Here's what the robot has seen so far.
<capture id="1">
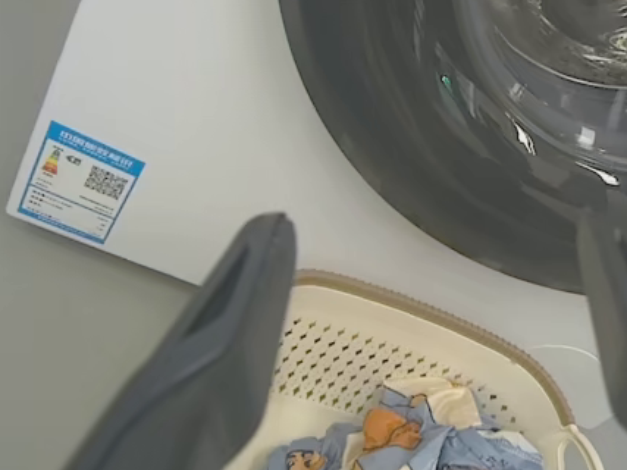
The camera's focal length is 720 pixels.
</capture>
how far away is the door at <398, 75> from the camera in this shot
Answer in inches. 16.2 inches
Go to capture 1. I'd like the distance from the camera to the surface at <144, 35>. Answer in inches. 17.6 inches
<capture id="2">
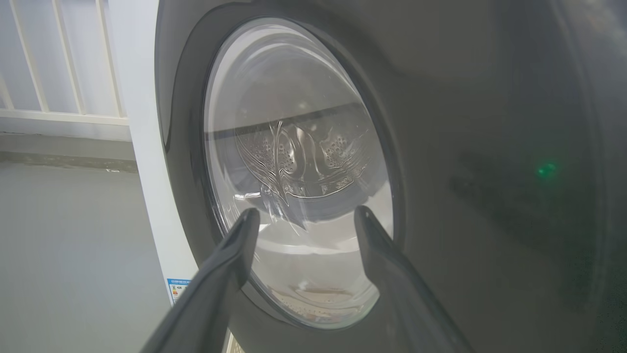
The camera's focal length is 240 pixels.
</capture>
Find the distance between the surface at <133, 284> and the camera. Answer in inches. 24.8 inches
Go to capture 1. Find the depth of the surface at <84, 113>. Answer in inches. 19.7 inches
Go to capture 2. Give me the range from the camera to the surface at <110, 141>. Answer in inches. 49.8 inches
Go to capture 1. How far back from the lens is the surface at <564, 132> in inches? 18.9 inches
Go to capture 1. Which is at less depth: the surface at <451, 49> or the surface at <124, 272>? The surface at <451, 49>
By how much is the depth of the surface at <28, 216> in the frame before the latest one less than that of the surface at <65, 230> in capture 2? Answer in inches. 6.8 inches
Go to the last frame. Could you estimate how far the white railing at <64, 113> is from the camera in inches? 43.8 inches
